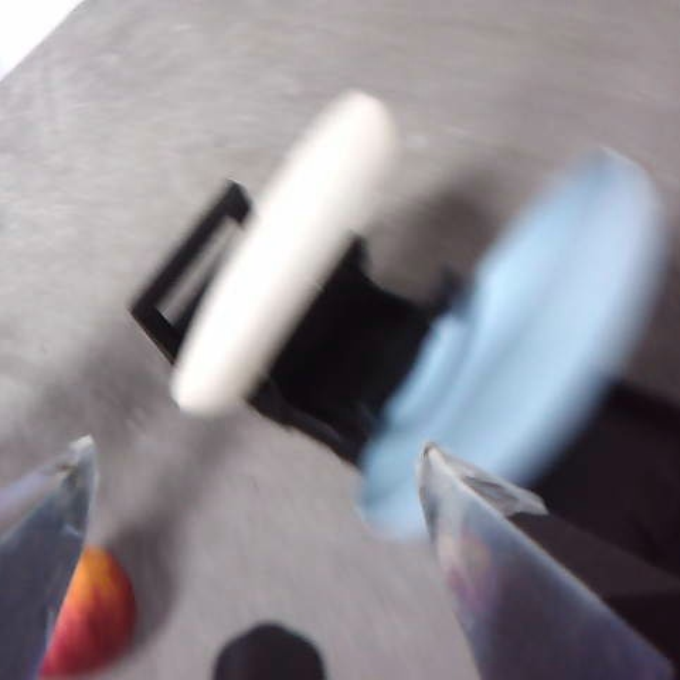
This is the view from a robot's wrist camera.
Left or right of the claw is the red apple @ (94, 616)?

For the red apple @ (94, 616), it's left.

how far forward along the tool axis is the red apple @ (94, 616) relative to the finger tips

Looks like 14.6 cm.

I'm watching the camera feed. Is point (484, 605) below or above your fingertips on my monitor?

In the image, point (484, 605) is below the fingertips.

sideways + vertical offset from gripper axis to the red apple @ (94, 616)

The gripper should go 8.6 cm left and 18.6 cm down.

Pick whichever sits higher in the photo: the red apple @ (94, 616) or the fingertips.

In the photo, the fingertips appear higher than the red apple @ (94, 616).

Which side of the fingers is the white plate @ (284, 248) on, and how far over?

Best guess: 1.1 cm right.

